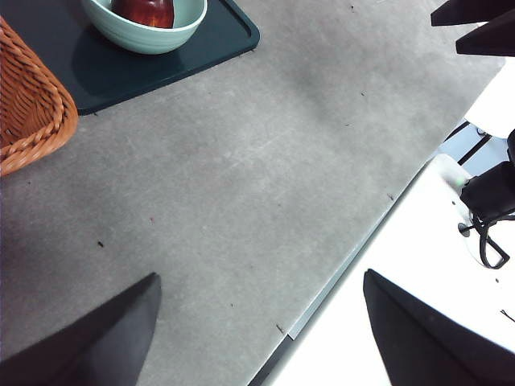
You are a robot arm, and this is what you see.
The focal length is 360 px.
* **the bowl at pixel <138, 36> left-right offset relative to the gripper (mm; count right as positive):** -112
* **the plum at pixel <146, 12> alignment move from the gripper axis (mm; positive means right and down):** [-108, -109]
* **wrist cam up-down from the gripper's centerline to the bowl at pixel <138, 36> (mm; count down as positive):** -88
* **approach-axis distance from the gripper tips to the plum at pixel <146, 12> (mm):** 267
